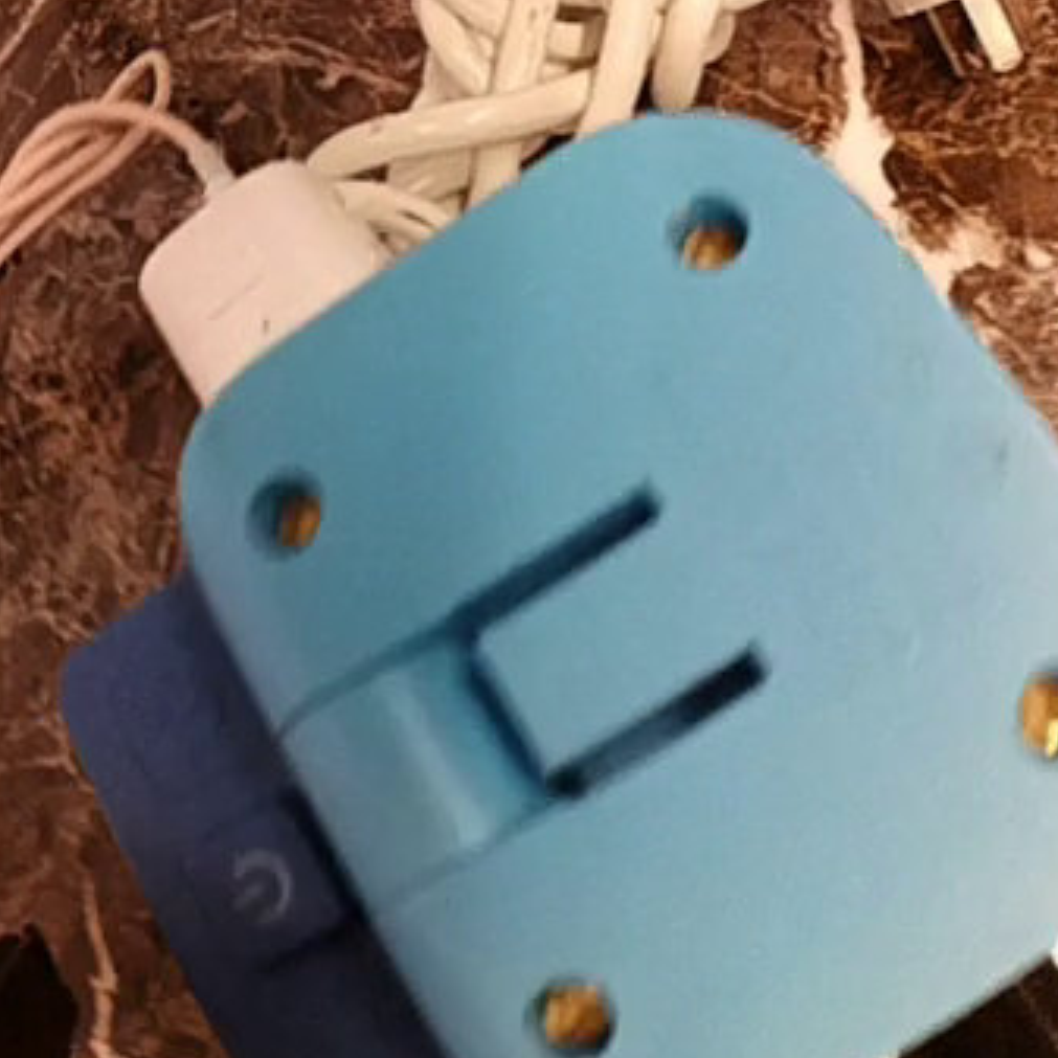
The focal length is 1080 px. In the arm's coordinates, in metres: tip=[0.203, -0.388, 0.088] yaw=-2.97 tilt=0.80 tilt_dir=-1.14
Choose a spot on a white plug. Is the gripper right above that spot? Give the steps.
White plug: pixel (274, 249)
Going straight down, the gripper lands at: (446, 996)
Offset right in the image ~ -0.018 m
Offset up in the image ~ 0.079 m
Image right, in the arm's axes = (cos(yaw), sin(yaw)) = (cos(-2.97), sin(-2.97)) = (-0.985, -0.171)
Image up, in the arm's axes = (-sin(yaw), cos(yaw)) = (0.171, -0.985)
Move = offset right * image right + offset up * image up = -0.018 * (-0.985, -0.171) + 0.079 * (0.171, -0.985) = (0.031, -0.075) m
Goal = tip + move = (0.203, -0.388) + (0.031, -0.075) = (0.234, -0.463) m
Distance to move = sqrt(0.031**2 + (-0.075)**2) = 0.081 m
Lined up (within 0.02 m)? 0.081 >= 0.02, so no
